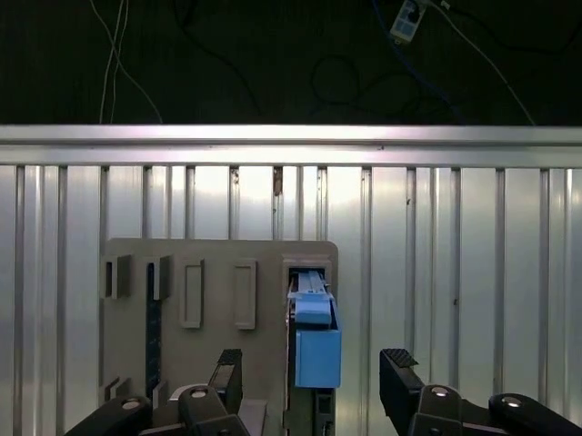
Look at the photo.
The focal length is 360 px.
distance camera the spot at 125,78
In meters, please. Tell me briefly. -> Looks like 1.163m.
distance camera the spot at 437,421
In meters, please. Tell me briefly. -> Looks like 0.092m.
distance camera the spot at 111,337
In meters, please. Tell me briefly. -> Looks like 0.321m.
distance camera the spot at 396,258
In meters, please. Tell me briefly. -> Looks like 0.324m.
distance camera the spot at 185,198
In meters, please. Tell me briefly. -> Looks like 0.328m.
distance camera the spot at 311,236
In meters, please. Tell me briefly. -> Looks like 0.325m.
Tell me how far into the scene the spot at 506,356 sits, measured from the camera. In meters, please. Answer in a sentence. -> The depth is 0.319m.
